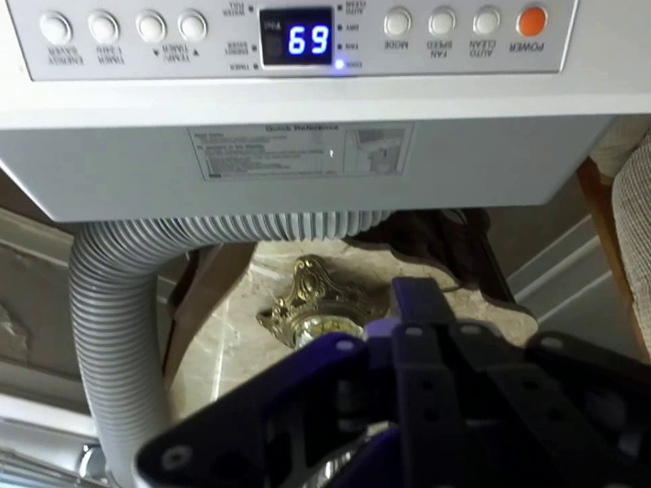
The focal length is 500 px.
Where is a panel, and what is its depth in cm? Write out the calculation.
Pixel: (222, 53)
Edges: (18, 40), (568, 40)
Size in pixels = 568 - 18 = 550 px
True size ≈ 30.9 cm
Depth = focal length × true size / size in pixels = 500 × 30.9 / 550 = 28.1 cm
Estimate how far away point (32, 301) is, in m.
1.21
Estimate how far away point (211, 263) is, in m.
0.94
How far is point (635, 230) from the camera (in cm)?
61.2
